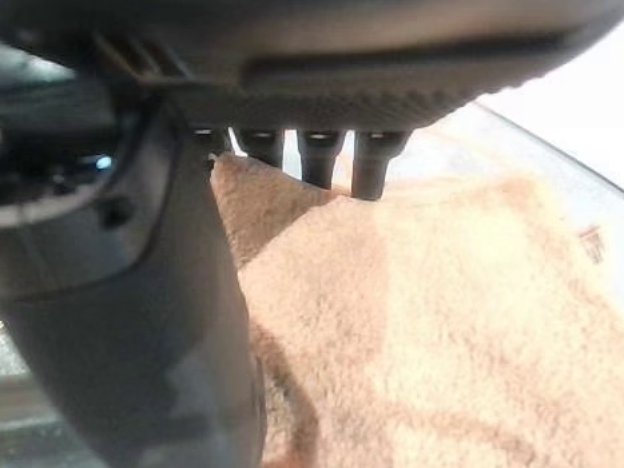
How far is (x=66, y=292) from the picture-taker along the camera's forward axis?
55mm

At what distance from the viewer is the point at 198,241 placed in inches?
2.64

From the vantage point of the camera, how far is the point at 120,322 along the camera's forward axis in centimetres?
6.0

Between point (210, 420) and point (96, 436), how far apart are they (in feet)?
0.07

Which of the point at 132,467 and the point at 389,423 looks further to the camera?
the point at 389,423

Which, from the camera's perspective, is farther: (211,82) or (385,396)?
(385,396)

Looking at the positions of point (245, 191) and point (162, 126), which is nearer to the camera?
point (162, 126)

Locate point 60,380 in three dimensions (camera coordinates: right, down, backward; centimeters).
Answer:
(-4.1, 2.4, -6.4)

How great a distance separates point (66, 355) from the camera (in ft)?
0.20

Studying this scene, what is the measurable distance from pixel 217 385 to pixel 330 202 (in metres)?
0.09

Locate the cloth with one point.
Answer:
(461, 334)

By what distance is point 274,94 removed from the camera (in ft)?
0.21

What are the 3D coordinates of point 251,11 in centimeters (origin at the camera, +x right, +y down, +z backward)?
(-0.8, -2.8, -5.0)

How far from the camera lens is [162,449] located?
0.08 meters

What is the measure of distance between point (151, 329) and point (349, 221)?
0.320 feet

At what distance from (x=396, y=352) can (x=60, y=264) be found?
0.315 feet

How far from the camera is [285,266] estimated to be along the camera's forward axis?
0.435 feet

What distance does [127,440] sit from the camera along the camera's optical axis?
7.3 centimetres
